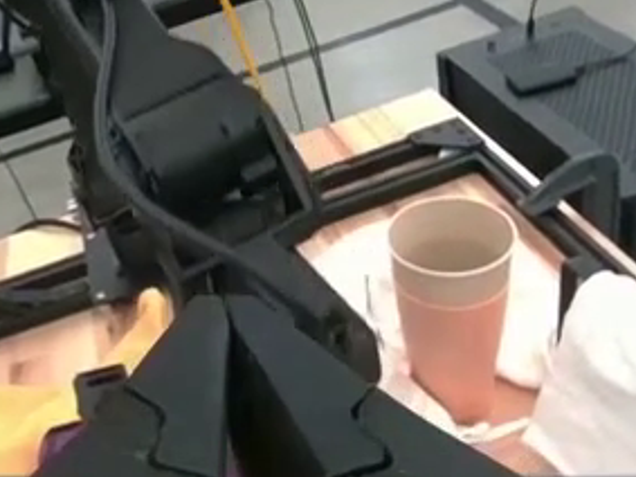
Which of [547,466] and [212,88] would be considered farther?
[547,466]

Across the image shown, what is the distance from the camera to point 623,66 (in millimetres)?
1252

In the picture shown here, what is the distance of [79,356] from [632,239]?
0.748 meters

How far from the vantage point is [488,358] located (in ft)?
1.794

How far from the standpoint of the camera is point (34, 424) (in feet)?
1.958

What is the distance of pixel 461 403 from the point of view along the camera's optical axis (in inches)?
22.15

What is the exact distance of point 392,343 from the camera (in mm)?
603

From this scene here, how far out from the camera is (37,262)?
822 millimetres

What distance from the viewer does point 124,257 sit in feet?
2.403

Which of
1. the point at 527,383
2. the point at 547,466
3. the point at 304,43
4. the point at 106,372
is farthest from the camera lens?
the point at 304,43

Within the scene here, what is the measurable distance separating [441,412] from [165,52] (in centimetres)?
34.0

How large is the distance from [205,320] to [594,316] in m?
0.366

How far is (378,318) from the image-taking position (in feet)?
2.066

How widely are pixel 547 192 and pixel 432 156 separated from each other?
147 millimetres

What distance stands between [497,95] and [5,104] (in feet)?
2.587

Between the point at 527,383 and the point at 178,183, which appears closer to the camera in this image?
the point at 178,183

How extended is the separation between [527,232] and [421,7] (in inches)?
105.00

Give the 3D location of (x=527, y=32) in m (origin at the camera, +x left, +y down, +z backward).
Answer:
(-0.365, -0.372, -1.397)

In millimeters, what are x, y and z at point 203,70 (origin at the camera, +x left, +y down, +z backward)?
(55, -80, -341)

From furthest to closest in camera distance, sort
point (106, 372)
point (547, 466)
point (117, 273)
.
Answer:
1. point (117, 273)
2. point (547, 466)
3. point (106, 372)

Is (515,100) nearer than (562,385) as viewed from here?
No

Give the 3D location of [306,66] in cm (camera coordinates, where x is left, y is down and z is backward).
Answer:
(5.4, -69.7, -298.3)

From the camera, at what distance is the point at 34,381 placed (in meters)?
0.682
